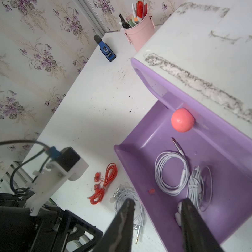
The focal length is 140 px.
### what depth is the point at (211,64) at
In millimeters, please. A rough figure will do. Number only.
102

### Straight-line distance, the point at (211,64) to the point at (33,196)? In millimeters, please. A rough figure will do. Number only.
254

### Compute the depth of the point at (104,129) in camera coordinates. In millimeters, please. A rough figure will do. Number only.
483

### If I'm looking through this camera, how far away is the point at (244,121)? In millimeters, please. A rough figure will do. Number only.
74

### Would the point at (33,196) be more than 500 mm from the camera in this shot? Return a boolean.
False

### Determine whether the point at (75,168) is positioned farther from the camera than the point at (1,163). Return a boolean.
False

### Estimate depth: the point at (54,141). In millimeters, please. A rough figure will do. Number only.
606

### How far would I have to move to get from the point at (244,121) to the point at (1,163) in a straight line? In millimeters, please. A rough figure will do. Number only.
820

